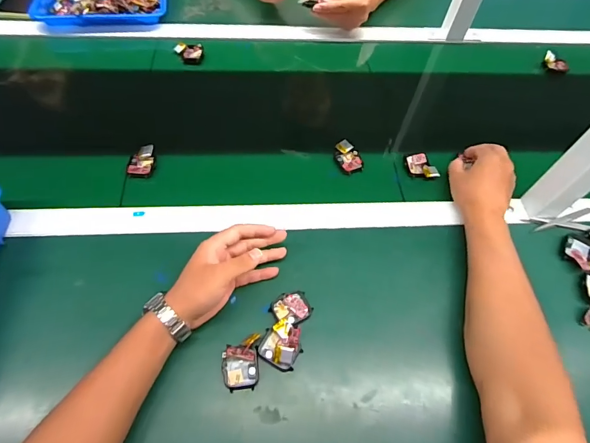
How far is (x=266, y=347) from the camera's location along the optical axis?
0.424 meters

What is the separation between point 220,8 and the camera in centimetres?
77.9

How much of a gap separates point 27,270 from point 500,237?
57.7 centimetres

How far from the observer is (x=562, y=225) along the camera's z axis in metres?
0.533

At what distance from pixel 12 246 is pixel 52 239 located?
48mm

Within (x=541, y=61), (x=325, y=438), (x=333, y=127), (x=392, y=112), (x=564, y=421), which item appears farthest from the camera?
(x=333, y=127)

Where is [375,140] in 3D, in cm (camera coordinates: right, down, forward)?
(24.9, -24.9, 114.8)

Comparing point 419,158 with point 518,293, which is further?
point 419,158

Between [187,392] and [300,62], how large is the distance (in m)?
0.689

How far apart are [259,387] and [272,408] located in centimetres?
2.6

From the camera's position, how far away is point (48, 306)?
435 millimetres

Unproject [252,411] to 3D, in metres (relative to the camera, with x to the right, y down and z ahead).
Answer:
(-0.045, 0.203, 0.397)

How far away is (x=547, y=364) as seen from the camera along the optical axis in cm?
36.3

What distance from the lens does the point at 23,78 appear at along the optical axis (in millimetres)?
1030

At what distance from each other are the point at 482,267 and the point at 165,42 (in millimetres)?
653

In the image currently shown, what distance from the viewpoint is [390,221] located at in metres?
0.533

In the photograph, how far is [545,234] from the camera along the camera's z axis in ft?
1.715

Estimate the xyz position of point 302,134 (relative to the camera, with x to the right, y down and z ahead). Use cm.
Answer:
(2.6, -28.5, 122.4)

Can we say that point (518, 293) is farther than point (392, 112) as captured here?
No

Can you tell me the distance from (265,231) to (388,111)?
0.790 meters

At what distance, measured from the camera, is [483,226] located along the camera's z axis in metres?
0.472

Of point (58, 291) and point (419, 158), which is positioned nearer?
point (58, 291)

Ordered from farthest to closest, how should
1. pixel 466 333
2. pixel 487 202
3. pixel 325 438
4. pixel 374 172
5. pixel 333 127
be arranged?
pixel 333 127 > pixel 374 172 > pixel 487 202 > pixel 466 333 > pixel 325 438
